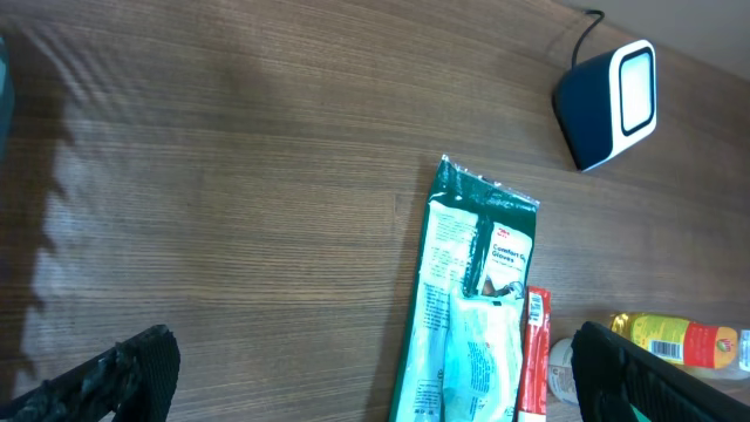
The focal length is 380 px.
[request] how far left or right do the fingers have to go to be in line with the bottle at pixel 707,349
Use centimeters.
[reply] 31.7 centimeters right
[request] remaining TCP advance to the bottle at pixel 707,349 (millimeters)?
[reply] 195 millimeters
